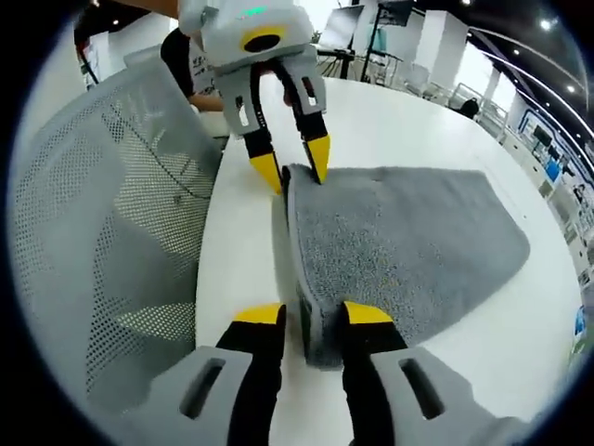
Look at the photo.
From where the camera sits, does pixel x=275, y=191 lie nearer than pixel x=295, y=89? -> no
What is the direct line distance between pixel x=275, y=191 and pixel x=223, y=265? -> 88 mm
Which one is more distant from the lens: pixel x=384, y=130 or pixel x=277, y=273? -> pixel x=384, y=130
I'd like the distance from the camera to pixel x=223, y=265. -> 143 mm
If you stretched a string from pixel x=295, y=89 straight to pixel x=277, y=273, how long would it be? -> 153 mm
